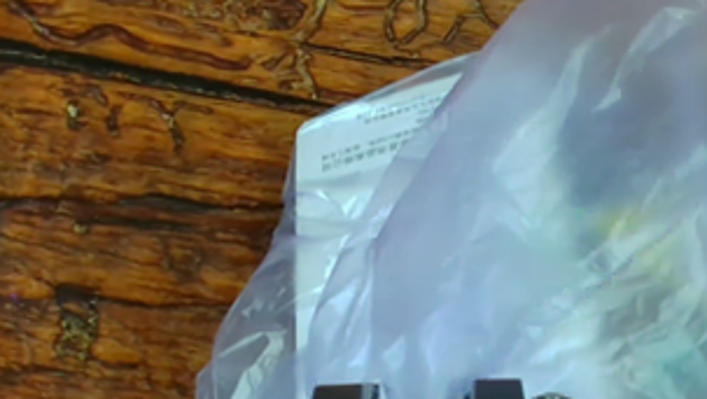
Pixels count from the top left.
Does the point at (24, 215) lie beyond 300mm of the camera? Yep.
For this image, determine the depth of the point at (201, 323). ~454mm.
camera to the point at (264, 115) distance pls ~450mm.
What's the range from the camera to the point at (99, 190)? ~458mm.
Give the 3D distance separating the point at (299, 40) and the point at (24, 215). ~139mm.
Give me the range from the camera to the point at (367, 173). ~408mm.
